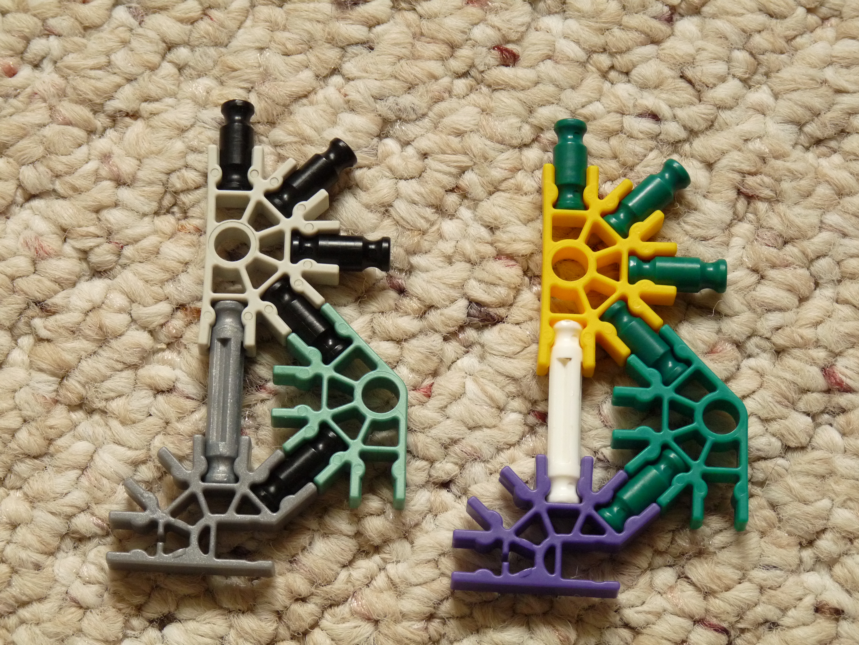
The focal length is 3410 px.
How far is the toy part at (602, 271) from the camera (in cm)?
59.5
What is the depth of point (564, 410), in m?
0.583
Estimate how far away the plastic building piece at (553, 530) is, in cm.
57.9
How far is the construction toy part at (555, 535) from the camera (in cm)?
57.9
